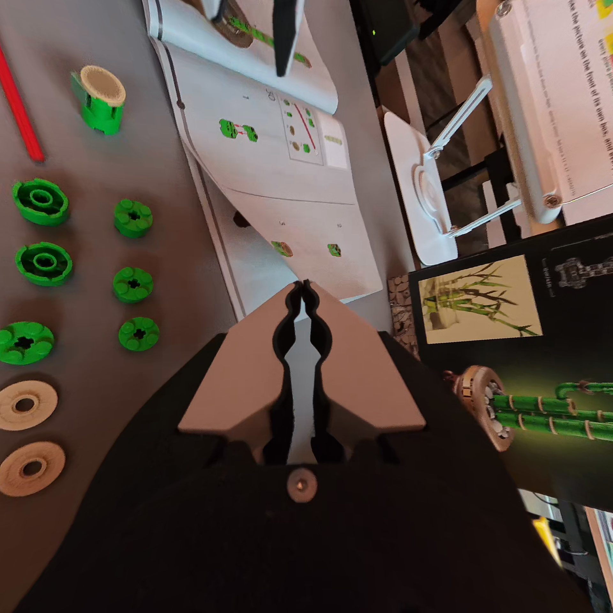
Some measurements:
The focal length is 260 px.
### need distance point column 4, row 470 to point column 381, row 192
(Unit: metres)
My estimate is 0.362m.

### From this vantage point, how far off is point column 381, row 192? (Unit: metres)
About 0.318m from the camera.

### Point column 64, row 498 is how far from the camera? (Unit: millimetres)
It's 101mm away.

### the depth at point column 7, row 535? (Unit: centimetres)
Close to 9.1cm.

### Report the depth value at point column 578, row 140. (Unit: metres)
I'd estimate 0.236m.

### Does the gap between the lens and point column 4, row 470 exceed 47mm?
Yes

